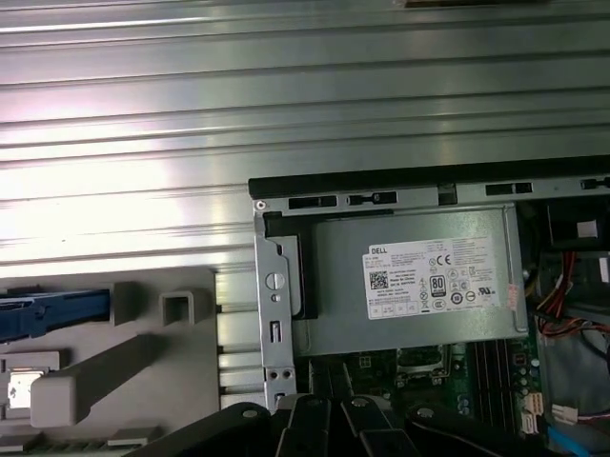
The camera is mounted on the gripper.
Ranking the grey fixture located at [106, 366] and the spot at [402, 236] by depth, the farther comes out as the grey fixture located at [106, 366].
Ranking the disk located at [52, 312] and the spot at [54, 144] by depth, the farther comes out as the spot at [54, 144].
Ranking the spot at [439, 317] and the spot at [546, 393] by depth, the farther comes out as the spot at [546, 393].
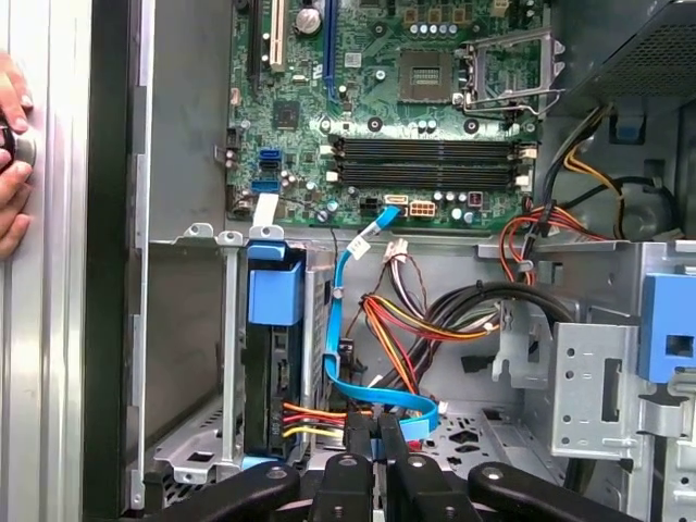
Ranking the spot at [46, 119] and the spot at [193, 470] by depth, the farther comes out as the spot at [46, 119].
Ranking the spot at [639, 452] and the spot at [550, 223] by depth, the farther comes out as the spot at [550, 223].
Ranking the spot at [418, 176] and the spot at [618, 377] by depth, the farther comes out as the spot at [418, 176].
